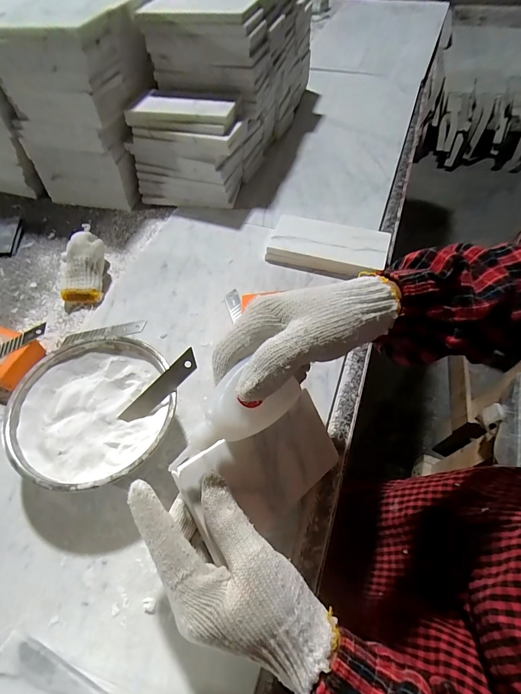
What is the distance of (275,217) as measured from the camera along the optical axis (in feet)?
1.795

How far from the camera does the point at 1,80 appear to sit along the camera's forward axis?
47.7 cm

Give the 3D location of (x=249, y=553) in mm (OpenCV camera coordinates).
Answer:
(-8, 130, 210)

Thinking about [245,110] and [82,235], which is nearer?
[82,235]

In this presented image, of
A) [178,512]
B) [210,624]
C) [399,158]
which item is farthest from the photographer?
[399,158]

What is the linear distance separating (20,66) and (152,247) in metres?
0.276

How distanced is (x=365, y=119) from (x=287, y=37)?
0.700 ft

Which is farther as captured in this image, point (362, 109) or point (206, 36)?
point (362, 109)

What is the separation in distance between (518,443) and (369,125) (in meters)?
0.625

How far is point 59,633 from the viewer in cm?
23.2

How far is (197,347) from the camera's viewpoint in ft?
1.297

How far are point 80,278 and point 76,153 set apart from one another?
237 mm

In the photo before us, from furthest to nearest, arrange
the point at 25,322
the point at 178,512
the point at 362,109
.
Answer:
the point at 362,109
the point at 25,322
the point at 178,512

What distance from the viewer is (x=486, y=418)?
674mm

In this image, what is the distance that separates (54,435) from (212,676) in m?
0.217

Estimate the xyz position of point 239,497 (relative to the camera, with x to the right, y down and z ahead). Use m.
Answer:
(-0.017, 0.112, 0.251)

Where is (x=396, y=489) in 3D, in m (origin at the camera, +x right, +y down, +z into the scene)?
(0.201, 0.219, 0.540)

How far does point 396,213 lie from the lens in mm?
595

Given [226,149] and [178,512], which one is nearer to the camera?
[178,512]

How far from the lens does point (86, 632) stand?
234 millimetres

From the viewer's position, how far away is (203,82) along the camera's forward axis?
1.783 feet

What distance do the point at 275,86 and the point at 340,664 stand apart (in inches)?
30.26

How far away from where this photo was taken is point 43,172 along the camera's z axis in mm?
569
